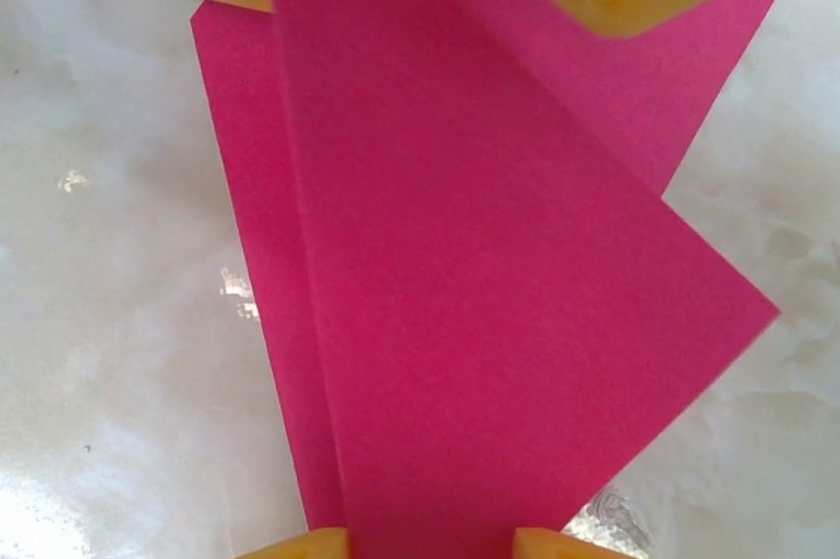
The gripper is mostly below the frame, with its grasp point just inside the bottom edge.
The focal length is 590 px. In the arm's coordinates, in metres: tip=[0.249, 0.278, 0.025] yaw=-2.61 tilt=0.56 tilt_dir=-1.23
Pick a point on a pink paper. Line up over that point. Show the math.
Pink paper: at (522, 315)
Spot straight below the gripper: (425, 532)
Error right in the picture ≈ 0.018 m
Error up in the picture ≈ 0.039 m
Picture right, in the arm's axes = (cos(yaw), sin(yaw)) = (cos(-2.61), sin(-2.61)) = (-0.862, -0.507)
Picture up, in the arm's axes = (-sin(yaw), cos(yaw)) = (0.507, -0.862)
Move = error right × picture right + error up × picture up = 0.018 × (-0.862, -0.507) + 0.039 × (0.507, -0.862) = (0.004, -0.043) m
Goal = tip + move = (0.249, 0.278) + (0.004, -0.043) = (0.253, 0.235) m
Length of the move = √(0.004² + (-0.043)²) = 0.043 m
Lined up already (within 0.02 m)? 0.043 ≥ 0.02, so no
